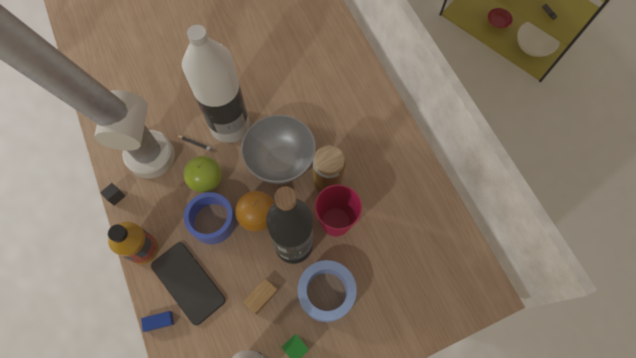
Of the block at 260,296 and the bottle at 290,226, the camera is farther from the block.
Comparing the point at 100,202 with the point at 352,133, the nearer to the camera is the point at 352,133.
The camera is separated from the jar at 328,167 by 0.841 meters.
The camera sees the point at 114,273 at a depth of 1.662 meters.
Checking the point at 111,186 against the point at 91,63, the farther from the camera turns out to be the point at 91,63.
